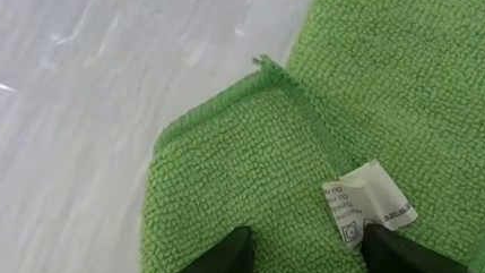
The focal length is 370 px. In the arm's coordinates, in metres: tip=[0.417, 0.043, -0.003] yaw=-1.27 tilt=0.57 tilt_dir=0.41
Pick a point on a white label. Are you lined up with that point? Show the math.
White label: pixel (369, 205)
Spot straight below the gripper: (308, 249)
Offset right in the picture ≈ 0.018 m
Offset up in the picture ≈ 0.012 m
Picture right, in the arm's axes = (cos(yaw), sin(yaw)) = (cos(-1.27), sin(-1.27)) = (0.296, -0.955)
Picture up, in the arm's axes = (-sin(yaw), cos(yaw)) = (0.955, 0.296)
Move = offset right × picture right + offset up × picture up = 0.018 × (0.296, -0.955) + 0.012 × (0.955, 0.296) = (0.017, -0.014) m
Goal = tip + move = (0.417, 0.043) + (0.017, -0.014) = (0.434, 0.029) m
Length of the move = √(0.017² + (-0.014)²) = 0.022 m
Lined up (within 0.02 m)? 0.022 ≥ 0.02, so no
